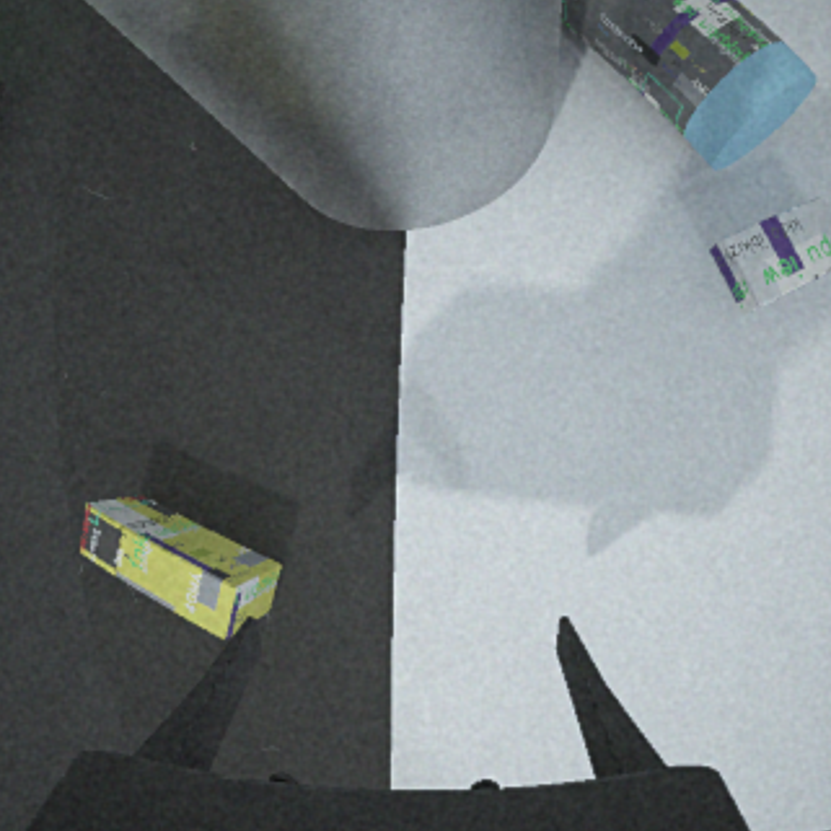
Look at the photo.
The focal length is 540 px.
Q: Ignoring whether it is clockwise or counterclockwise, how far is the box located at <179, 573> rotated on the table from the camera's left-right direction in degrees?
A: 18°
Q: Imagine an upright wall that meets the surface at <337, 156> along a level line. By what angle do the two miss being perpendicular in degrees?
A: 89°
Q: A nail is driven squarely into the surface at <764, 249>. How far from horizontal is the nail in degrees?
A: 90°
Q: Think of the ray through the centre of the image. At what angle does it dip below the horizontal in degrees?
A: 78°
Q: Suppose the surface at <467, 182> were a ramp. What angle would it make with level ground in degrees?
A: 89°
